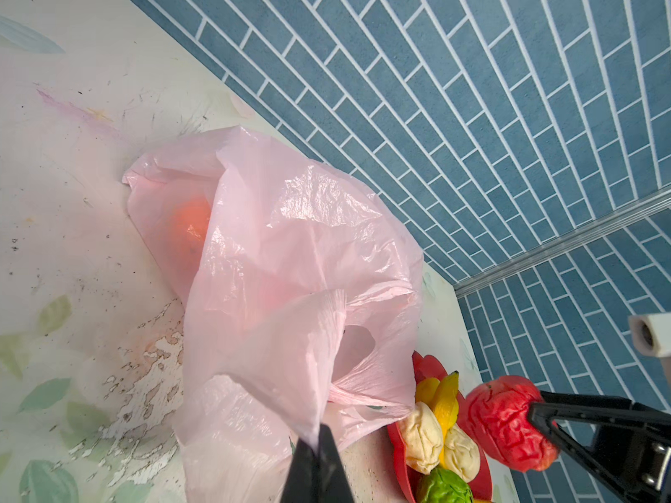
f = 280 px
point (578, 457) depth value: 22.1 cm.
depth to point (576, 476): 63.3 cm.
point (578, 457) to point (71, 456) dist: 36.9 cm.
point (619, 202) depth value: 79.6 cm.
